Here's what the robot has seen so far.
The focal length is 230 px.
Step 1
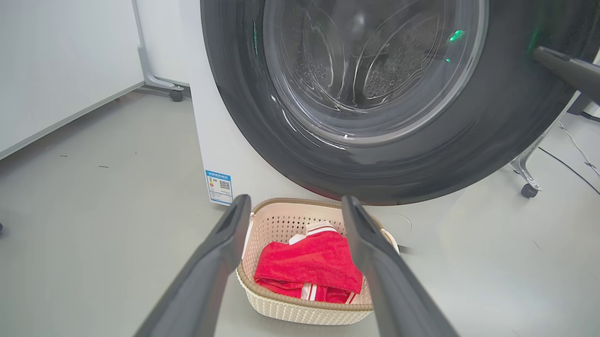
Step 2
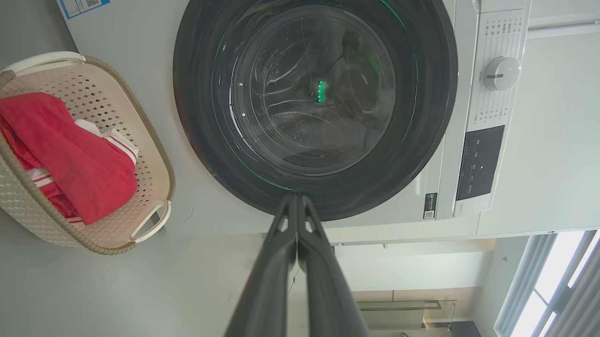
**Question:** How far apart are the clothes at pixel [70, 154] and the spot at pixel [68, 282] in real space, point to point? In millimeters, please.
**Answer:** Looks like 247 mm.

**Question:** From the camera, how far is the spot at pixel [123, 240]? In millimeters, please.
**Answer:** About 317 mm from the camera.

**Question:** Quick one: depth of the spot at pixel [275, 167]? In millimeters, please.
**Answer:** About 433 mm from the camera.

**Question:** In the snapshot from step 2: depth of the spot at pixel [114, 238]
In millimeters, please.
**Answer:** Around 313 mm.

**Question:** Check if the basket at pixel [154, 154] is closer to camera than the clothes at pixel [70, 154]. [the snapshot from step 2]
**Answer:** no

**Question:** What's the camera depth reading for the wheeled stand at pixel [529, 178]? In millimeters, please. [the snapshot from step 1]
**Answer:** Roughly 915 mm from the viewpoint.

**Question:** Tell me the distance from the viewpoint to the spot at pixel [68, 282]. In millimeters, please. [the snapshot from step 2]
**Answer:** The spot at pixel [68, 282] sits about 373 mm away.

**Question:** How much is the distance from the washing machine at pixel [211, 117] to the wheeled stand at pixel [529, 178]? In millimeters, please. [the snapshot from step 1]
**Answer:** It's about 1221 mm.

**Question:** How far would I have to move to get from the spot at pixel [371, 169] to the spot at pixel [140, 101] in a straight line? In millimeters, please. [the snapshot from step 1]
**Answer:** Close to 1009 mm.

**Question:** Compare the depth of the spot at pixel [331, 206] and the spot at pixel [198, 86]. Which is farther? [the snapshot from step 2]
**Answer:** The spot at pixel [331, 206] lies farther out.

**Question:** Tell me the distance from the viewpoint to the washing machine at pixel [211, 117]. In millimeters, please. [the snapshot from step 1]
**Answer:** The camera is 426 mm from the washing machine at pixel [211, 117].

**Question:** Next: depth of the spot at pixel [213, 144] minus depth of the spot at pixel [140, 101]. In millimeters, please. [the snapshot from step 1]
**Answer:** Estimated -465 mm.

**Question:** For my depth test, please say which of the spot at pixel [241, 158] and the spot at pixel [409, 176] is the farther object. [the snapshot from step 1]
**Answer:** That's the spot at pixel [241, 158].

